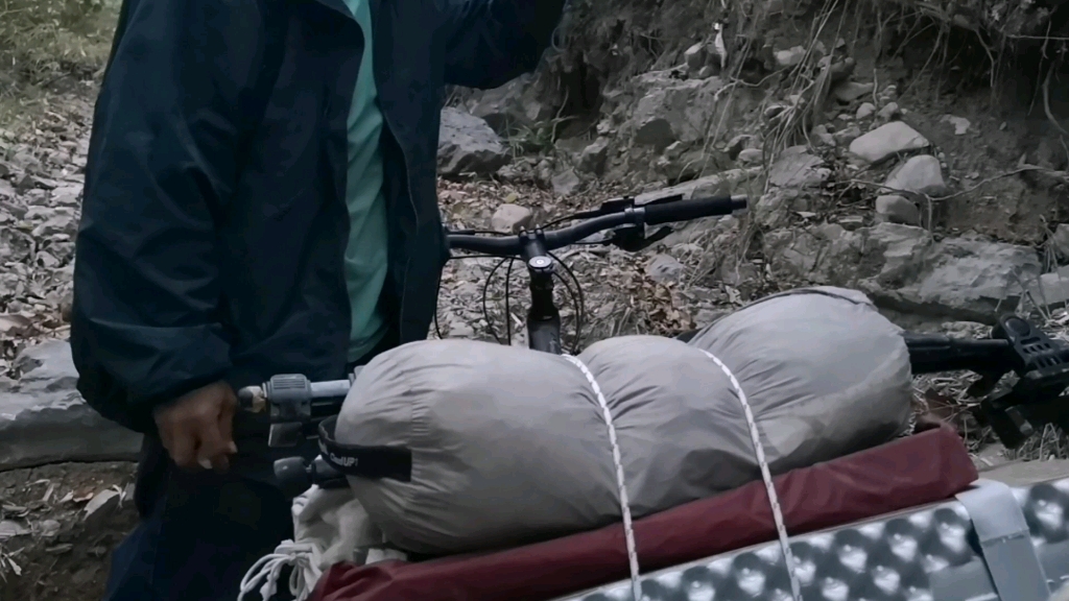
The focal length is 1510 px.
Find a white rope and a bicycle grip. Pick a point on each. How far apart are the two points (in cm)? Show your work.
White rope: pixel (765, 477), depth ~ 123.6 cm
Bicycle grip: pixel (692, 209), depth ~ 194.1 cm
Offset across the image ~ 26.3 cm
Depth offset = 194.1 - 123.6 = 70.5 cm
Straight-line distance = sqrt(offset across the image**2 + depth offset**2) = sqrt(26.3**2 + 70.5**2) = 75.2 cm
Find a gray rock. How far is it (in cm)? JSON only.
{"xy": [908, 268], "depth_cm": 306.7}
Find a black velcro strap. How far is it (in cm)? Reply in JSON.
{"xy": [363, 457], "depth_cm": 120.5}
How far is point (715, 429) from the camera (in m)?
1.232
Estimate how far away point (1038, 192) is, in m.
3.152
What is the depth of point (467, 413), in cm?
118.4
